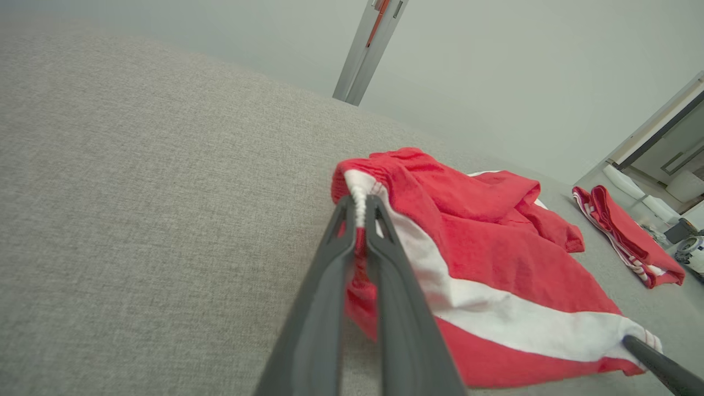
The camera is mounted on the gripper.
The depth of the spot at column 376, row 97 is 28.2 inches.
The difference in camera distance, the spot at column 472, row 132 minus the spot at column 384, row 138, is 18.9 inches.
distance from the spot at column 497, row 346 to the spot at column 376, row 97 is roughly 25.5 inches
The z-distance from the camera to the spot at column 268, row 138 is 9.6 inches.
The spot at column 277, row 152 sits 9.3 inches from the camera.
